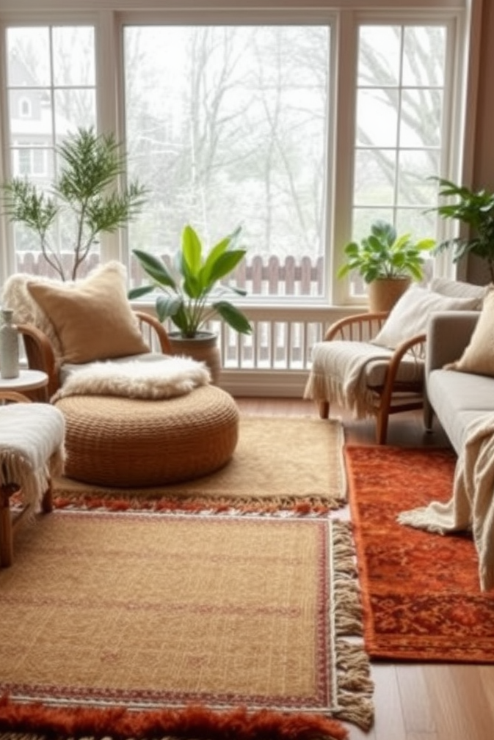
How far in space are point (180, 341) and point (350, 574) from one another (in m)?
2.46

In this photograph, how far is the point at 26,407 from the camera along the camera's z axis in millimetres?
3856

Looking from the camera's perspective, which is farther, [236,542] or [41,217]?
[41,217]

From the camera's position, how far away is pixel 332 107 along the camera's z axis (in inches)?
235

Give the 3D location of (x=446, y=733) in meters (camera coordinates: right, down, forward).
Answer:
(0.50, 0.91, 2.43)

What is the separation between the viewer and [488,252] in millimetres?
5467

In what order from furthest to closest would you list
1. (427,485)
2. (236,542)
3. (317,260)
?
1. (317,260)
2. (427,485)
3. (236,542)

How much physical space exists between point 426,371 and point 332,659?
2365 mm

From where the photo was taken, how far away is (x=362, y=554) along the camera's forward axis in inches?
139

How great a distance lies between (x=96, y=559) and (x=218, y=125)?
341cm

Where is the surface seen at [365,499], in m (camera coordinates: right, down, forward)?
(0.50, 0.55, 4.12)

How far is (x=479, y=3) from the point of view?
554cm

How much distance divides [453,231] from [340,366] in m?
1.38

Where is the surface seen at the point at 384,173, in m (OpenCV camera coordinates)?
(0.84, -1.19, 6.00)

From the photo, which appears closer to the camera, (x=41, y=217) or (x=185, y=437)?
(x=185, y=437)

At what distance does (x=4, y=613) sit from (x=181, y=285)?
10.5ft

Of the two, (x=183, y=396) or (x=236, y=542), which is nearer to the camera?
(x=236, y=542)

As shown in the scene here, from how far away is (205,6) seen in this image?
5.82 metres

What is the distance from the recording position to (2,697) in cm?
252

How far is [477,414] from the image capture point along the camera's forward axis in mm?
3837

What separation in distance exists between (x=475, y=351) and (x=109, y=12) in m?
3.05

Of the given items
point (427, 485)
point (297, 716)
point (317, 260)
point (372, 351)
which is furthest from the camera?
point (317, 260)

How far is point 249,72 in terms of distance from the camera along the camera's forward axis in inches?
236
